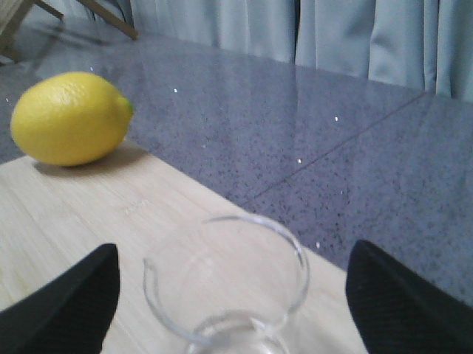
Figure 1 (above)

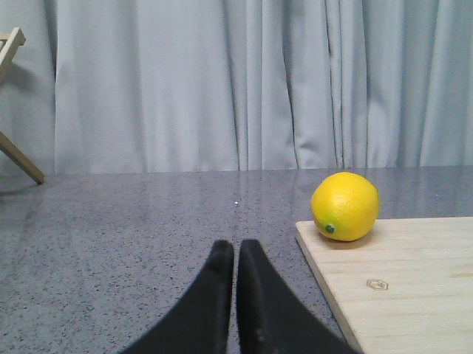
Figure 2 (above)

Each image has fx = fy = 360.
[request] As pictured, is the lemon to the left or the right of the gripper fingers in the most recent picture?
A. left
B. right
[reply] B.
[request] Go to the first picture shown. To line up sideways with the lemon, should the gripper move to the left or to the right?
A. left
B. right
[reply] A.
